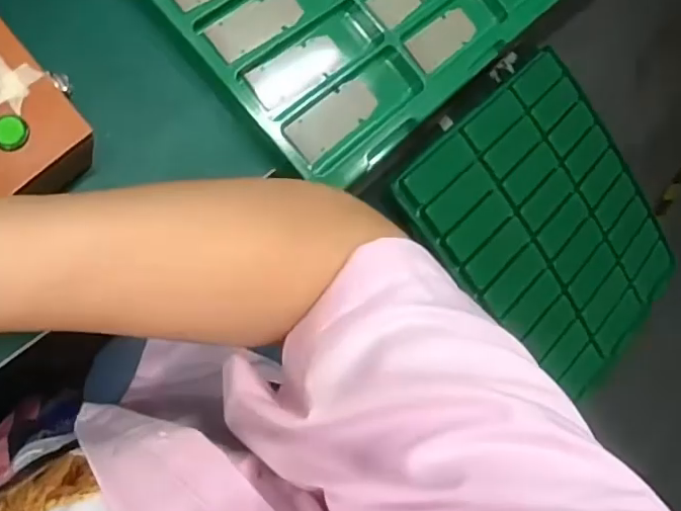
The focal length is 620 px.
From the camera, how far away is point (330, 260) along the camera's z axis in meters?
0.264

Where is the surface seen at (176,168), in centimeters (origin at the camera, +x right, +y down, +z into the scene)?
(-9.7, -5.2, 35.9)

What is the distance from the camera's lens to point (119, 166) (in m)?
0.351

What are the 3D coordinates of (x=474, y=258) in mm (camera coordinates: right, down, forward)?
(166, 4, 749)

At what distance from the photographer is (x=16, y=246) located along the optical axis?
196 millimetres

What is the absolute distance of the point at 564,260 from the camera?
2.661ft

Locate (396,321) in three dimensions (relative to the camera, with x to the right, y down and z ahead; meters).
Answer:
(0.022, 0.024, 0.233)

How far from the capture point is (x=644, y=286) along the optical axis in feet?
2.862

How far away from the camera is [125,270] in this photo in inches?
8.56

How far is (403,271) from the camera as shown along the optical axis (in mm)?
256

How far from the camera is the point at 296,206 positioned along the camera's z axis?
0.867ft

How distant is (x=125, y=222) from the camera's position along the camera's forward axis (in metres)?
0.220
